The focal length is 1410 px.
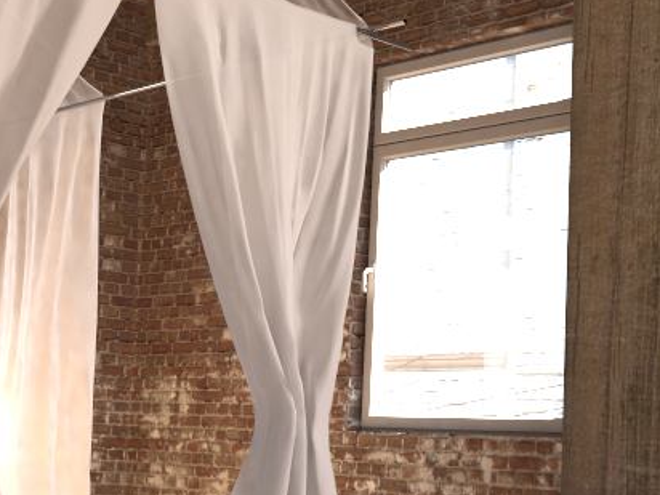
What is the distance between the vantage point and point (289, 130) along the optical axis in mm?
4156

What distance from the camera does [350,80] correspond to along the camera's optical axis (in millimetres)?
4365

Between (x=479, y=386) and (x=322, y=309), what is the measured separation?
7.35 ft

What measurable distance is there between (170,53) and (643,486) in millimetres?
1965

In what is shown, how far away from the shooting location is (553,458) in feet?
19.2

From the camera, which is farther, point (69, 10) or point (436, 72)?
point (436, 72)

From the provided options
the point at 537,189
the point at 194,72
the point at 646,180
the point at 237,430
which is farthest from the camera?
the point at 237,430

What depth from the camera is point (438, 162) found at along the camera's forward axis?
668cm

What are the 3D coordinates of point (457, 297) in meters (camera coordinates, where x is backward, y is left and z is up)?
(-6.49, -0.58, -0.23)

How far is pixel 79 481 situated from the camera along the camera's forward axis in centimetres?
539

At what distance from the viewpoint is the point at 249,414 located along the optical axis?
7.25 m

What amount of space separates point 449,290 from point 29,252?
1.93 m

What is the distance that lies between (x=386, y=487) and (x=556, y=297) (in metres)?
1.21

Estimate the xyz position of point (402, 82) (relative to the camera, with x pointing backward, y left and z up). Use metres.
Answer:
(-6.92, -0.35, 0.80)

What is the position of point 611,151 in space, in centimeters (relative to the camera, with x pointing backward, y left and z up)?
(-267, -53, 18)

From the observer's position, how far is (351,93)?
4357 millimetres

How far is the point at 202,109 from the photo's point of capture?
394cm

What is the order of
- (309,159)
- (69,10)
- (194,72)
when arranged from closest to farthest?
(69,10) → (194,72) → (309,159)

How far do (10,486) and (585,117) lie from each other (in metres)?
3.70

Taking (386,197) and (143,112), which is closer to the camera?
(386,197)

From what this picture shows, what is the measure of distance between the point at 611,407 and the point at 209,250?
1711 millimetres

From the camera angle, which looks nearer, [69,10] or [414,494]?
[69,10]

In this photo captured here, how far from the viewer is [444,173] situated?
664 centimetres
